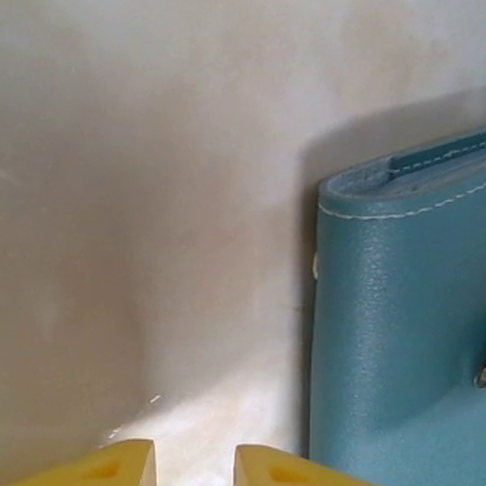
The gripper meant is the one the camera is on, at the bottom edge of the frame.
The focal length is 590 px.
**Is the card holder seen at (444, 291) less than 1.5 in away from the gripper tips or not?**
Nope.

